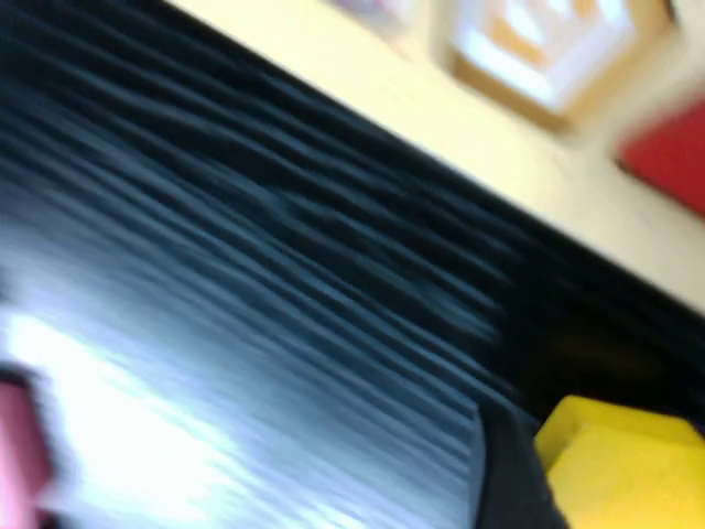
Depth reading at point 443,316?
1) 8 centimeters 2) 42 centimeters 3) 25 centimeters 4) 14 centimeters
4

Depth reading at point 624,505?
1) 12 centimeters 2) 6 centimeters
1

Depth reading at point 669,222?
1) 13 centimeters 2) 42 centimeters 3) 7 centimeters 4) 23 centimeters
1

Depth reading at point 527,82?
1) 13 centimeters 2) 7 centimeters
1

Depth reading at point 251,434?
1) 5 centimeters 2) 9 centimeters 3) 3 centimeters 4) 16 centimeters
4

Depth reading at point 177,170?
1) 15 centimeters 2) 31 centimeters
1

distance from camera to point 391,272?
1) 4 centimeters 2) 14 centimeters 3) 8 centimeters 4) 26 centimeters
2

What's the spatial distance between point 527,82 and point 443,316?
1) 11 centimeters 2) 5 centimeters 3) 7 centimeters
2

